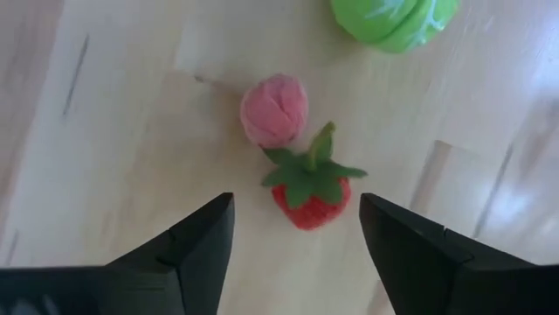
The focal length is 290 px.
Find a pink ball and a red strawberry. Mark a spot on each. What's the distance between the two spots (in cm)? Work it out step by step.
Pink ball: pixel (274, 110), depth ~ 10.6 cm
Red strawberry: pixel (311, 194), depth ~ 11.7 cm
Difference across the image ~ 3.6 cm
Depth difference = 11.7 - 10.6 = 1.1 cm
Total distance = sqrt(difference across the image**2 + depth difference**2) = sqrt(3.6**2 + 1.1**2) = 3.8 cm
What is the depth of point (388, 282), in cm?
8.7
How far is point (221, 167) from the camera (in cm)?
13.2
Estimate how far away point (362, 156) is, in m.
0.140
